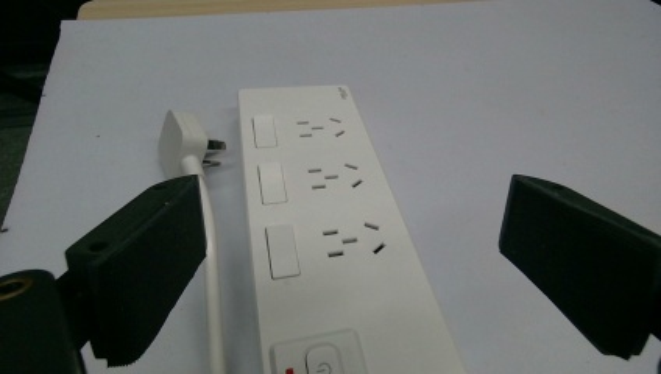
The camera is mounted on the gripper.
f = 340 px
### the white rocker switch located at column 281, row 242, width
Use a full sentence.
Width-wise, the white rocker switch located at column 281, row 242 comes in at 0.5 inches.

### What's the distance from my viewpoint to the white power strip? Use a full sentence.
Seen from the camera, the white power strip lies at a depth of 6.0 inches.

